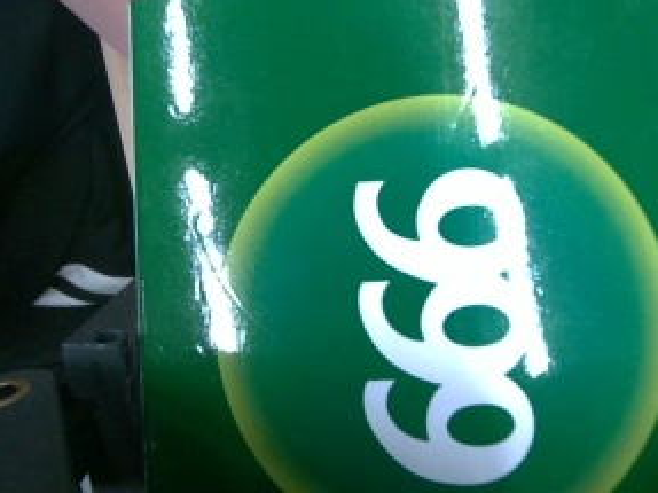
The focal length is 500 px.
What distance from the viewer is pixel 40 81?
0.250 metres

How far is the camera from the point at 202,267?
68 mm

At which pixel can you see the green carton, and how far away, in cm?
(439,260), 6.3 cm

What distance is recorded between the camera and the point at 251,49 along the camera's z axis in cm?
6.6

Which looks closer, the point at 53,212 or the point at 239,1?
the point at 239,1

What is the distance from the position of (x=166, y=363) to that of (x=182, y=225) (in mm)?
18

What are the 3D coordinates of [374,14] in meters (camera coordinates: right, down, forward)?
(0.006, -0.030, 0.064)

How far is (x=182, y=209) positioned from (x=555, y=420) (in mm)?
56

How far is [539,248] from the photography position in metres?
0.062

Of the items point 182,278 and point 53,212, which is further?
point 53,212

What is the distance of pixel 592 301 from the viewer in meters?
0.061

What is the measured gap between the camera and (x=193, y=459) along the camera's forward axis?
68 millimetres

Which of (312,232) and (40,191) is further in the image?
(40,191)

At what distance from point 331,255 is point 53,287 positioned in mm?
365

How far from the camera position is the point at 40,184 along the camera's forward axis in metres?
0.295

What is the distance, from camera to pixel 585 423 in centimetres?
6.1

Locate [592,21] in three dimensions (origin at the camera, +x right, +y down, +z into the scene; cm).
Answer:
(3.4, -2.9, 6.0)
